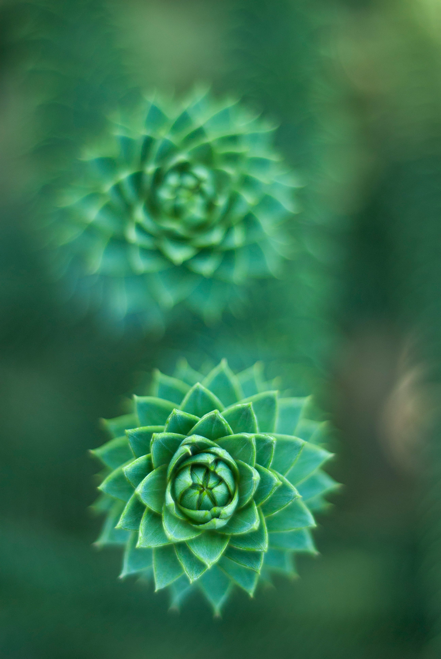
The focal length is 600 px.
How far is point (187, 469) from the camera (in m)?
0.146
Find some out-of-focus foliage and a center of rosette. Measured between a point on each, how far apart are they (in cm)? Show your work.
Out-of-focus foliage: at (176, 208), depth ≈ 17.6 cm
Center of rosette: at (187, 194), depth ≈ 17.6 cm
Offset across the image ≈ 0.5 cm
Depth offset = 17.6 - 17.6 = 0.0 cm
Distance = √(offset across the image² + depth offset²) = √(0.5² + 0.0²) = 0.5 cm
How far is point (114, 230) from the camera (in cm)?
17.9
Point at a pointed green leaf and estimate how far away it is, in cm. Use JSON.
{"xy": [291, 518], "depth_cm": 15.3}
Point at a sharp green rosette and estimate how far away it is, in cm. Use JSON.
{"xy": [211, 482], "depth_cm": 14.6}
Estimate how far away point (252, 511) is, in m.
0.144
